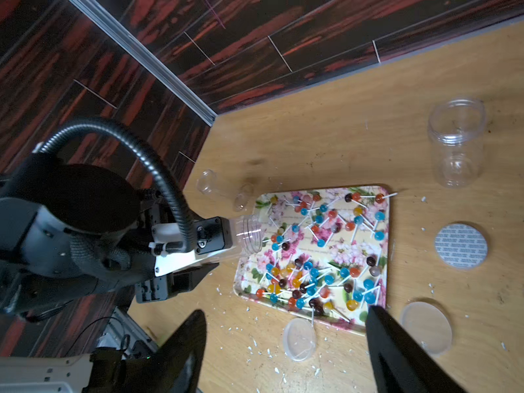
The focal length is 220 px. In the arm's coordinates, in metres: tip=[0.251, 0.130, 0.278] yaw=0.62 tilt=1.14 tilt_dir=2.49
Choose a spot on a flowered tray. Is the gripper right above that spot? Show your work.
Flowered tray: at (383, 237)
Going straight down, the gripper lands at: (396, 341)
Error right in the picture ≈ 0.016 m (as if seen from straight overhead; perspective puts the point's pixel left of the landing spot)
Error up in the picture ≈ 0.126 m
Picture right, in the arm's axes = (cos(yaw), sin(yaw)) = (cos(0.62), sin(0.62)) = (0.814, 0.581)
Picture up, in the arm's axes = (-sin(yaw), cos(yaw)) = (-0.581, 0.814)
Move = error right * picture right + error up * picture up = 0.016 * (0.814, 0.581) + 0.126 * (-0.581, 0.814) = (-0.060, 0.112) m
Goal = tip + move = (0.251, 0.130) + (-0.060, 0.112) = (0.191, 0.242) m
Length of the move = sqrt((-0.060)^2 + 0.112^2) = 0.127 m
Lined up (within 0.02 m)? 0.127 >= 0.02, so no
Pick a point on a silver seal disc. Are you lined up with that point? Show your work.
Silver seal disc: at (461, 245)
Going straight down, the gripper lands at: (396, 341)
Error right in the picture ≈ 0.103 m
Error up in the picture ≈ 0.095 m
Picture right, in the arm's axes = (cos(yaw), sin(yaw)) = (cos(0.62), sin(0.62)) = (0.814, 0.581)
Picture up, in the arm's axes = (-sin(yaw), cos(yaw)) = (-0.581, 0.814)
Move = error right * picture right + error up * picture up = 0.103 * (0.814, 0.581) + 0.095 * (-0.581, 0.814) = (0.029, 0.137) m
Goal = tip + move = (0.251, 0.130) + (0.029, 0.137) = (0.280, 0.267) m
Length of the move = sqrt(0.029^2 + 0.137^2) = 0.140 m
Lined up (within 0.02 m)? 0.140 >= 0.02, so no
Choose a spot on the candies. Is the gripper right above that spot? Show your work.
Candies: at (308, 265)
Going straight down, the gripper lands at: (396, 341)
Error right in the picture ≈ -0.113 m
Error up in the picture ≈ 0.105 m
Picture right, in the arm's axes = (cos(yaw), sin(yaw)) = (cos(0.62), sin(0.62)) = (0.814, 0.581)
Picture up, in the arm's axes = (-sin(yaw), cos(yaw)) = (-0.581, 0.814)
Move = error right * picture right + error up * picture up = -0.113 * (0.814, 0.581) + 0.105 * (-0.581, 0.814) = (-0.153, 0.020) m
Goal = tip + move = (0.251, 0.130) + (-0.153, 0.020) = (0.098, 0.150) m
Length of the move = sqrt((-0.153)^2 + 0.020^2) = 0.154 m
Lined up (within 0.02 m)? 0.154 >= 0.02, so no
